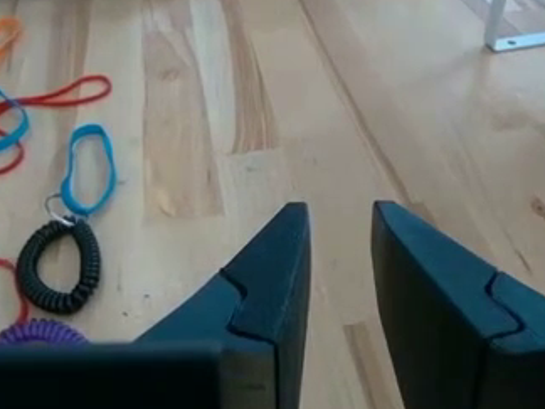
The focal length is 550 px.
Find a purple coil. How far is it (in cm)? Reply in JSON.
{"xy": [37, 330], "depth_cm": 24.5}
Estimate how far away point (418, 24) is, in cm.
46.4
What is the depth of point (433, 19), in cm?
46.9
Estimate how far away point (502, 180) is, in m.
0.321
